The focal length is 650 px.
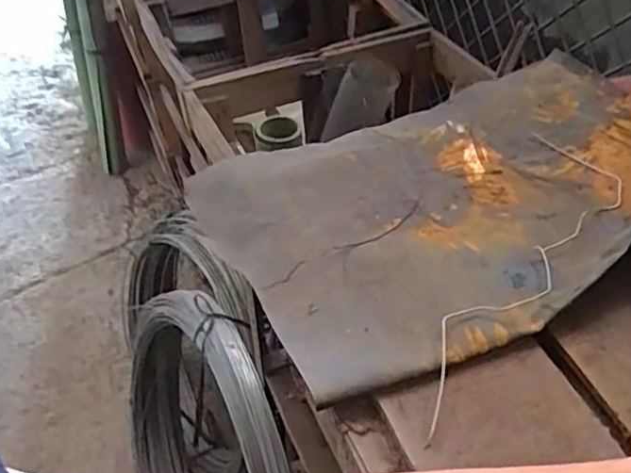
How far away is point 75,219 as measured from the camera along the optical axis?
7.744 ft

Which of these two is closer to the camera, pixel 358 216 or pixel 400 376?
pixel 400 376

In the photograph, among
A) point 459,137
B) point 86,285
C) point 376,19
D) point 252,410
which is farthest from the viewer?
point 86,285

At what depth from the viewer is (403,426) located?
52.7 centimetres

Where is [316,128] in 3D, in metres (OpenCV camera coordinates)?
(0.002, -0.205, 1.236)

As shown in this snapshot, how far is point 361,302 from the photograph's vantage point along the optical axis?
24.07 inches

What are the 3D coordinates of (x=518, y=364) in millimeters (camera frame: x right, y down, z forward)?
(179, 113, 569)

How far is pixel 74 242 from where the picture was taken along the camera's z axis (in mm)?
2326

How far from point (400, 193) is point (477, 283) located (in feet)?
0.474

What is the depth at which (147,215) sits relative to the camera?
239.2cm

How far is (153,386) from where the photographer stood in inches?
55.57

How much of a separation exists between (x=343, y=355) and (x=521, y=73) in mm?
569

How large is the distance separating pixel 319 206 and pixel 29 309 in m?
1.630

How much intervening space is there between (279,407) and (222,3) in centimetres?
130.3

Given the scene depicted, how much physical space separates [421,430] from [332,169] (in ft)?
1.131

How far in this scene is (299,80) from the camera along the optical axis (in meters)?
1.465

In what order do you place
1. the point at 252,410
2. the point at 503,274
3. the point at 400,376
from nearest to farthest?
1. the point at 400,376
2. the point at 503,274
3. the point at 252,410

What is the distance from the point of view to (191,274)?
2123mm

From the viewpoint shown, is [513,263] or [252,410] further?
[252,410]

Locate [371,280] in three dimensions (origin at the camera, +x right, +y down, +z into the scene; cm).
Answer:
(5.4, 4.3, 63.3)

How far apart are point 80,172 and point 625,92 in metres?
2.244

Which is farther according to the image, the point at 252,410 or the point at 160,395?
the point at 160,395

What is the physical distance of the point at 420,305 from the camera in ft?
1.982
